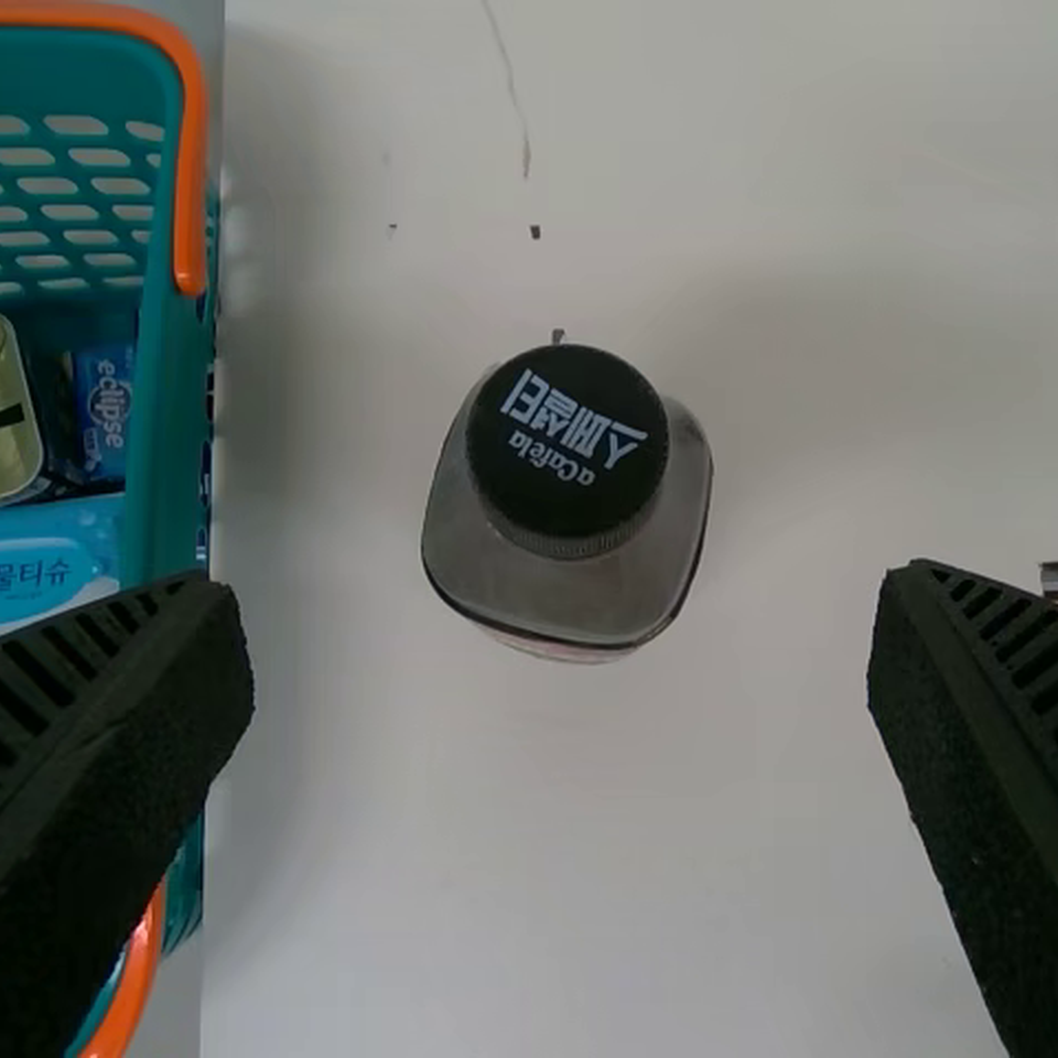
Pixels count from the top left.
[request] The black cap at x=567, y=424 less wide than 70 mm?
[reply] Yes
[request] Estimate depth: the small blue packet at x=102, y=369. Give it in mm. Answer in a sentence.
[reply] Measured from the camera, the small blue packet at x=102, y=369 is 456 mm away.
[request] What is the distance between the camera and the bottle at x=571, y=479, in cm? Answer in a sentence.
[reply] The estimated depth of the bottle at x=571, y=479 from the camera is 15.4 cm.
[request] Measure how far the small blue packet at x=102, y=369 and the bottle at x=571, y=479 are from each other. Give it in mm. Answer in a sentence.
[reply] The bottle at x=571, y=479 lies at a distance from the small blue packet at x=102, y=369 of about 410 mm.
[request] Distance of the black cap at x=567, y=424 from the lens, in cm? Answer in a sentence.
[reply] The black cap at x=567, y=424 is at a depth of 15.7 cm.
